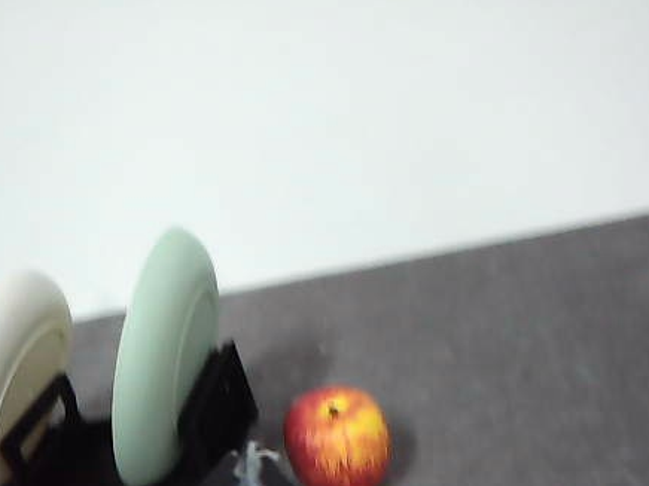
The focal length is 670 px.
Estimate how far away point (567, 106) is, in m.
0.674
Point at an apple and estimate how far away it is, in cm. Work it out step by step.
Position in the image: (337, 443)
Opposite edges: (285, 444), (390, 444)
Size in the image = 390 - 285 = 105 px
Actual size ~ 6.9 cm
Distance from the camera = focal length * actual size / size in the image = 670 * 6.9 / 105 = 44.0 cm
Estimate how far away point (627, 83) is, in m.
0.654
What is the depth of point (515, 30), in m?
0.650
